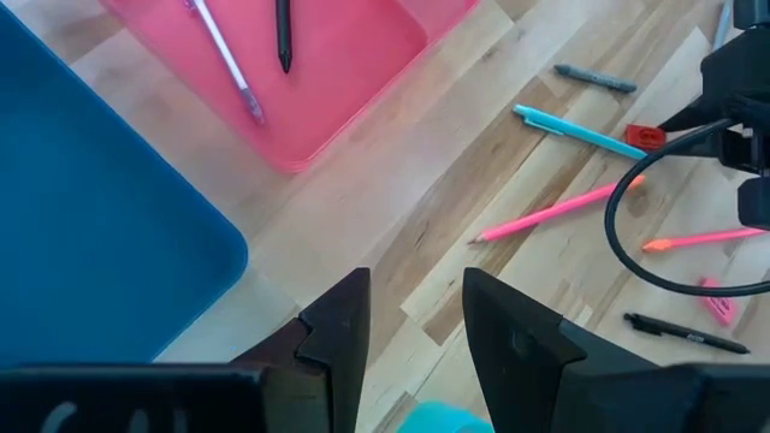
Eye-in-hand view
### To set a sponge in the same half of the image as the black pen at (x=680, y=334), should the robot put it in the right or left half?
right

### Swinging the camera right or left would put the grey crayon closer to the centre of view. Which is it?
right

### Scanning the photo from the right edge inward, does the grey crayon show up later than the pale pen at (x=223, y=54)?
no

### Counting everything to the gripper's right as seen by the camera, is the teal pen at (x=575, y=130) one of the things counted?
yes

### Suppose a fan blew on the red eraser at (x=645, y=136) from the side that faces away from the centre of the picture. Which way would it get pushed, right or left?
left

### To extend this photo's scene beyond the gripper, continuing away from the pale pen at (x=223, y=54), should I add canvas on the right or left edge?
right

